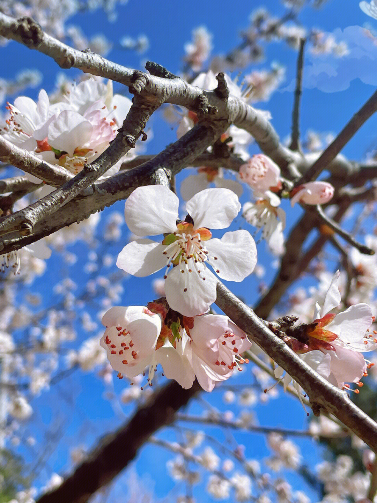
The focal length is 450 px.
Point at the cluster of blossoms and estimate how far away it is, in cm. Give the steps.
Position in the image: (183, 287)
Opposite edges: (172, 378), (196, 194)
Size in pixels = sqrt((196 - 172)**2 + (378 - 194)**2) = 186 px
True size ~ 4.4 cm
Distance = focal length * true size / size in pixels = 450 * 4.4 / 186 = 10.6 cm
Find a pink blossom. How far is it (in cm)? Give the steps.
Position in the image: (214, 348)
Opposite edges: (210, 391), (218, 315)
Size in pixels = sqrt((218 - 210)**2 + (391 - 315)**2) = 76 px
True size ~ 1.7 cm
Distance = focal length * true size / size in pixels = 450 * 1.7 / 76 = 10.1 cm
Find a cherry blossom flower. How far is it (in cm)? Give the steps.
Position in the image: (186, 244)
Opposite edges: (124, 209), (245, 276)
Size in pixels = sqrt((245 - 124)**2 + (276 - 209)**2) = 138 px
True size ~ 3.3 cm
Distance = focal length * true size / size in pixels = 450 * 3.3 / 138 = 10.8 cm
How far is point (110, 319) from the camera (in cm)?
10.4
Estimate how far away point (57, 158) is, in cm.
12.9
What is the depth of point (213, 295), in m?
0.099
